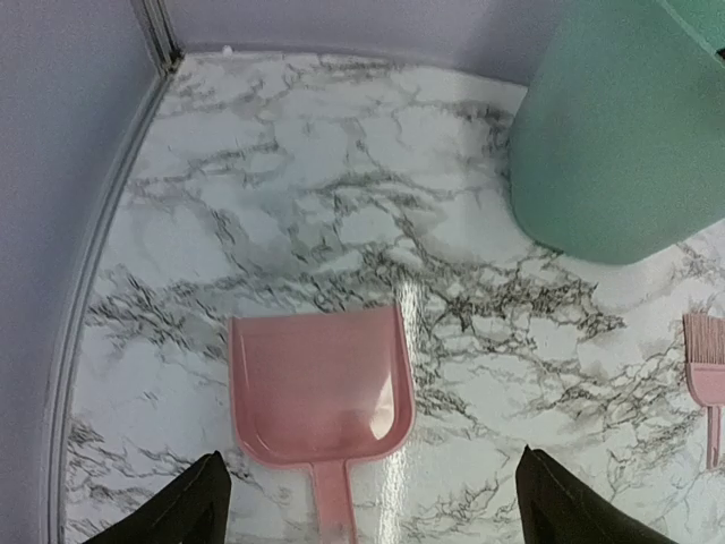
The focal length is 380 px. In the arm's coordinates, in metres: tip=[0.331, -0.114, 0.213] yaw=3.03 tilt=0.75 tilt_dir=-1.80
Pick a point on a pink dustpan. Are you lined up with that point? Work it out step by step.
Pink dustpan: pixel (321, 382)
Spot straight below the gripper: (346, 428)
Gap right in the image ≈ -0.020 m
Gap up in the image ≈ 0.037 m
Image right, in the arm's axes = (cos(yaw), sin(yaw)) = (cos(3.03), sin(3.03)) = (-0.994, 0.111)
Image up, in the arm's axes = (-sin(yaw), cos(yaw)) = (-0.111, -0.994)
Move = gap right × image right + gap up × image up = -0.020 × (-0.994, 0.111) + 0.037 × (-0.111, -0.994) = (0.016, -0.039) m
Goal = tip + move = (0.331, -0.114) + (0.016, -0.039) = (0.347, -0.153) m
Length of the move = √(0.016² + (-0.039)²) = 0.042 m
Lined up (within 0.02 m)? 0.042 ≥ 0.02, so no
